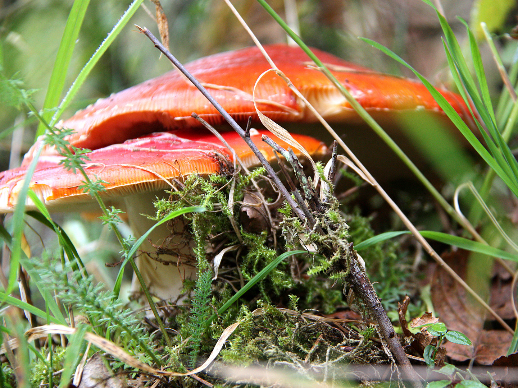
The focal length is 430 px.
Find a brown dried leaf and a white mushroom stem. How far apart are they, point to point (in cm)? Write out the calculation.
Brown dried leaf: at (465, 316), depth ~ 15.9 cm
White mushroom stem: at (147, 266), depth ~ 15.2 cm
Difference in the image plane ~ 11.8 cm
Depth difference = 15.9 - 15.2 = 0.7 cm
Total distance = sqrt(difference in the image plane**2 + depth difference**2) = sqrt(11.8**2 + 0.7**2) = 11.8 cm
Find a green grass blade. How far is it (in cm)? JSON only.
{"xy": [463, 246], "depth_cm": 13.7}
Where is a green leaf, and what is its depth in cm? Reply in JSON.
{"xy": [257, 278], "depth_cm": 11.2}
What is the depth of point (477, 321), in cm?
15.5
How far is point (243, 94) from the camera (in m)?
0.146
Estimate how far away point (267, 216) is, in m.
0.138
